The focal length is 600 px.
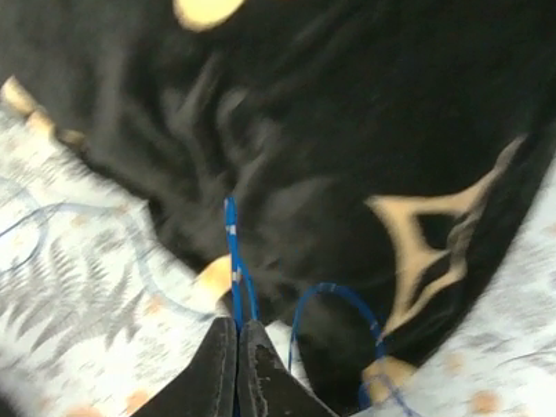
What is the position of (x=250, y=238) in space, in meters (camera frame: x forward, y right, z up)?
(0.415, -0.020, -0.021)

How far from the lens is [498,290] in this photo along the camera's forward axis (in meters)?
0.503

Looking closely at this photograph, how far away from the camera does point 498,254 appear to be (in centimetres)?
49.0

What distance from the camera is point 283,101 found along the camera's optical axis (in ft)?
1.194

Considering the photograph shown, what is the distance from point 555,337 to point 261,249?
25.7 centimetres

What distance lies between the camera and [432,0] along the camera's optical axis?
34.8 centimetres

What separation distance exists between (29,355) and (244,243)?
0.220 metres

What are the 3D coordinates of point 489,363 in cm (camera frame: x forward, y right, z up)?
(48.0, 16.9, -12.5)

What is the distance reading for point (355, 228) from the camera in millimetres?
372

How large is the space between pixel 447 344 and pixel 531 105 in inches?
7.89

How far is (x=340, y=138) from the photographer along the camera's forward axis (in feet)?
1.181

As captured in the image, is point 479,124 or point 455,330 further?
point 455,330

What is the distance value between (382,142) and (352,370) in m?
0.198

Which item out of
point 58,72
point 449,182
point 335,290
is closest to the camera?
point 449,182

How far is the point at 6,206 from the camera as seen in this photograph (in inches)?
21.28

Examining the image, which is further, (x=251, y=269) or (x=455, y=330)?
(x=455, y=330)

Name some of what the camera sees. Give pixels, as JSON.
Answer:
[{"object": "cables", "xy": [232, 254]}]

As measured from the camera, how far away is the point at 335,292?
1.306ft
